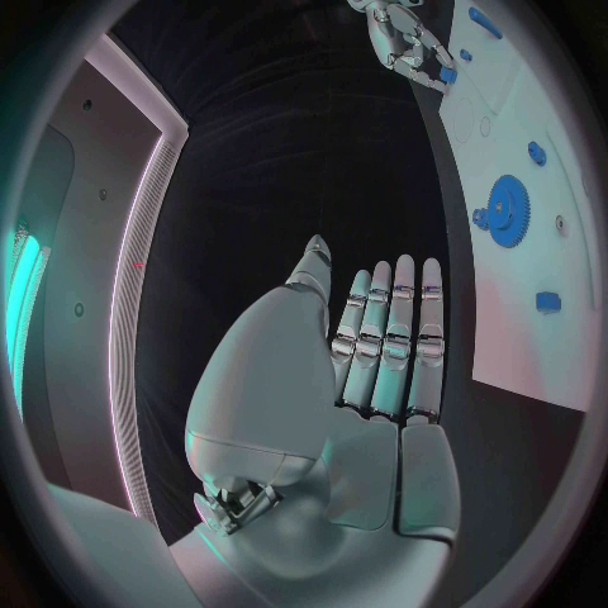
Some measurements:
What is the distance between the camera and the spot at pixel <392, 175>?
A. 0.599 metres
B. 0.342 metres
A
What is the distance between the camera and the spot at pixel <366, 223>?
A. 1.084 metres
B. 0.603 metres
B
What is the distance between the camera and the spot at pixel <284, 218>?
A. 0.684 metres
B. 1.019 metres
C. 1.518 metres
A
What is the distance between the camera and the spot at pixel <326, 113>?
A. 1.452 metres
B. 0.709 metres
B
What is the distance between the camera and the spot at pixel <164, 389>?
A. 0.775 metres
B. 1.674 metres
A
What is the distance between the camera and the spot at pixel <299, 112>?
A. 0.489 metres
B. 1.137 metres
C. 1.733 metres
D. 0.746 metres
D
